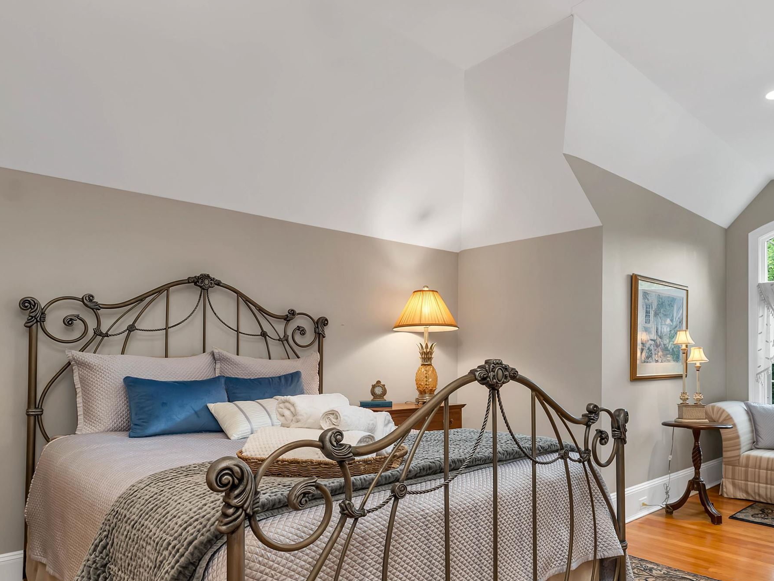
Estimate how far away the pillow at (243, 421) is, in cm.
258.5
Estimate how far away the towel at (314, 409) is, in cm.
217.5
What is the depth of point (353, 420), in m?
2.074
